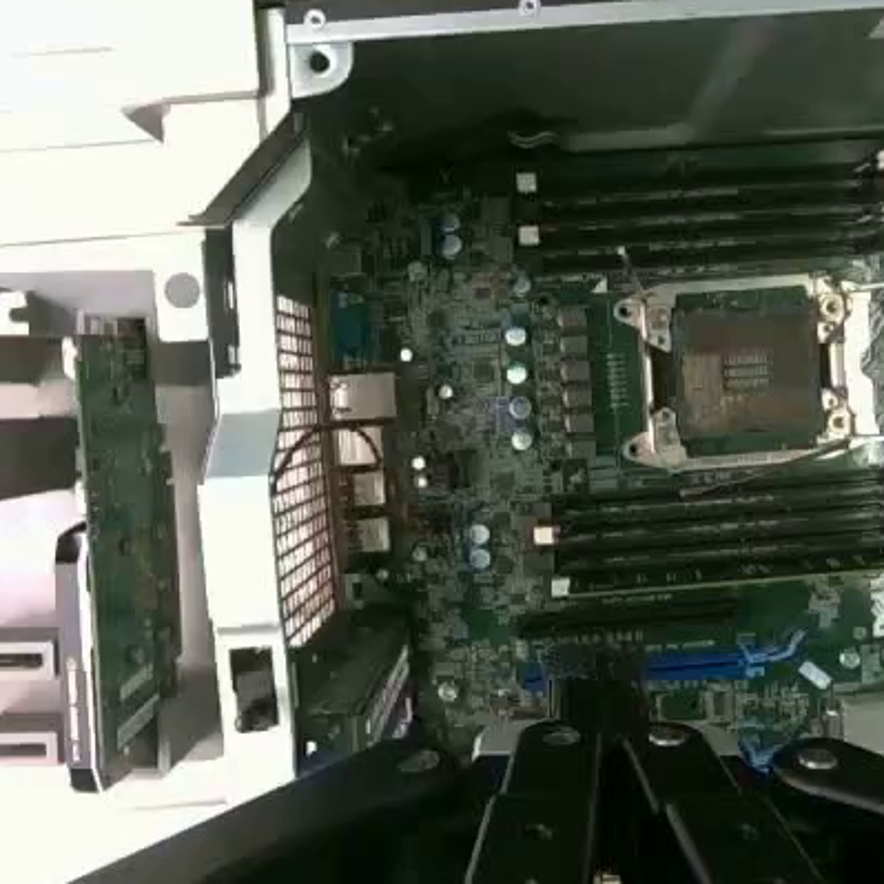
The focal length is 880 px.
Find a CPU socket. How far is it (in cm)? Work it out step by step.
Pixel: (761, 375)
Opposite edges: (819, 274), (831, 449)
Span in the image = sqrt((831 - 819)^2 + (449 - 274)^2) = 175 px
Actual span: about 7.1 cm
Distance = focal length * actual span / span in the image = 880 * 7.1 / 175 = 35.7 cm
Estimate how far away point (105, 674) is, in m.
0.29
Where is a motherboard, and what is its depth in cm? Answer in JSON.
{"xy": [734, 419], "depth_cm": 35.2}
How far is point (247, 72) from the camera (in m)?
0.20
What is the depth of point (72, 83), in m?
0.37
